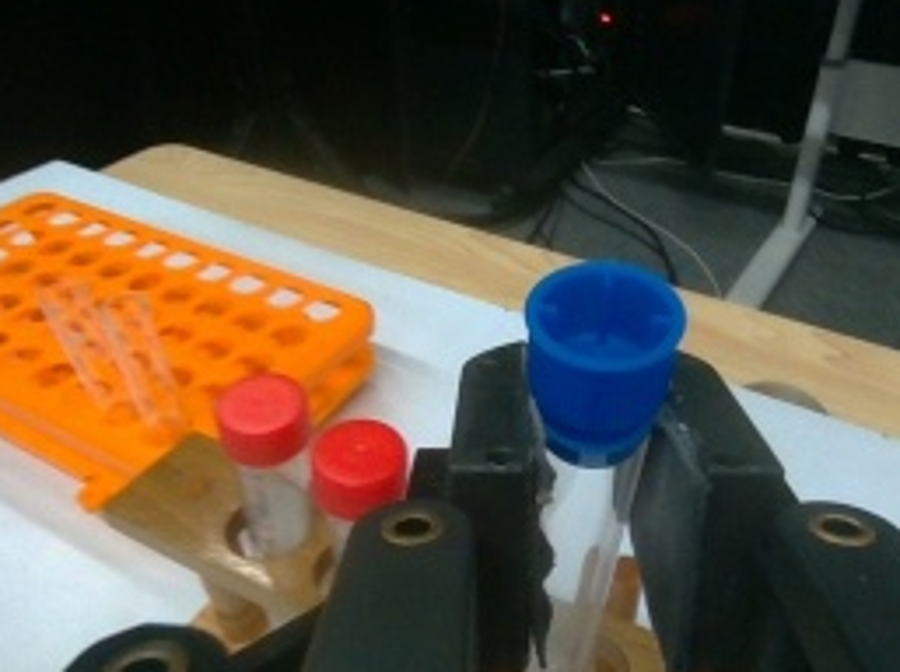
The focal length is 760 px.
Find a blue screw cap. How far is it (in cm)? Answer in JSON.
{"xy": [607, 320], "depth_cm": 7.0}
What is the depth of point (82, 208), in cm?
42.1
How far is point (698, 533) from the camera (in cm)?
7.3
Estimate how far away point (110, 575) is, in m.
0.292
